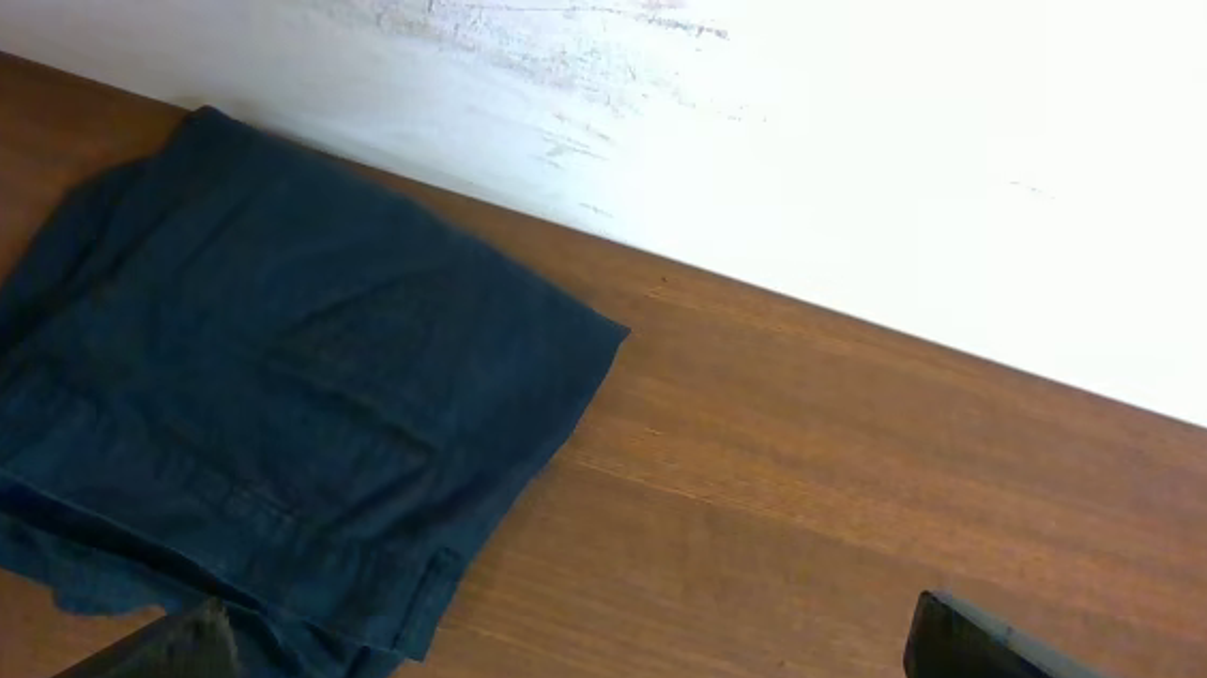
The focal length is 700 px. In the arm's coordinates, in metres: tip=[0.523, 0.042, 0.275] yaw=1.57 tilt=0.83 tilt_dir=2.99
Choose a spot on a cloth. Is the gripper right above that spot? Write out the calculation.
Cloth: at (249, 409)
Spot straight below the gripper: (486, 646)
Error right in the image ≈ -0.123 m
Error up in the image ≈ 0.107 m
Image right, in the arm's axes = (cos(yaw), sin(yaw)) = (cos(1.57), sin(1.57)) = (0.001, 1.000)
Image up, in the arm's axes = (-sin(yaw), cos(yaw)) = (-1.000, 0.001)
Move = error right · image right + error up · image up = -0.123 · (0.001, 1.000) + 0.107 · (-1.000, 0.001) = (-0.107, -0.123) m
Target = tip + move = (0.523, 0.042) + (-0.107, -0.123) = (0.416, -0.081) m
Length of the move = √((-0.107)² + (-0.123)²) = 0.163 m
Lined up (within 0.02 m)? 0.163 ≥ 0.02, so no
